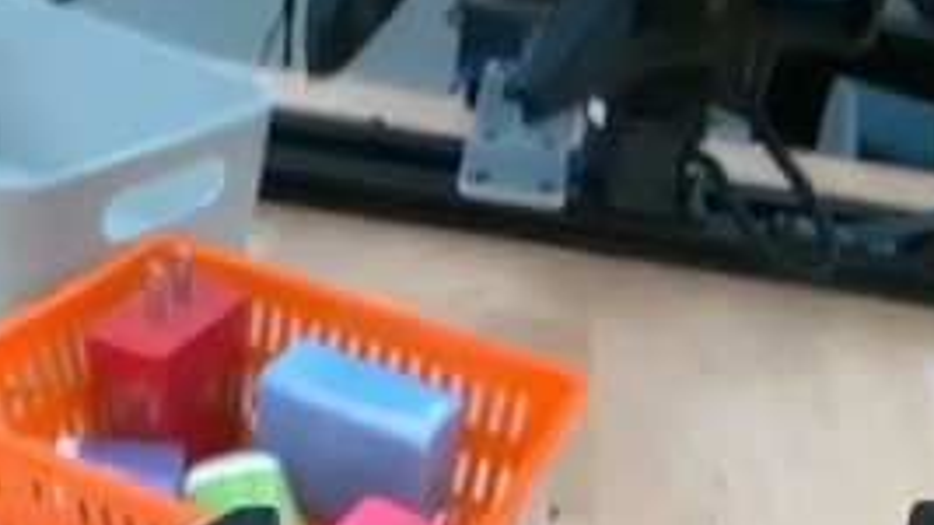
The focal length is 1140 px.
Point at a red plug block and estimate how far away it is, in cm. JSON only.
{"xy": [169, 337], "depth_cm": 32.0}
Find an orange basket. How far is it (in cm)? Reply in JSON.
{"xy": [75, 523], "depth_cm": 28.8}
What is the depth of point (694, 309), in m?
0.493
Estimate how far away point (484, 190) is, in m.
0.520
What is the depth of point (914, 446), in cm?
42.3
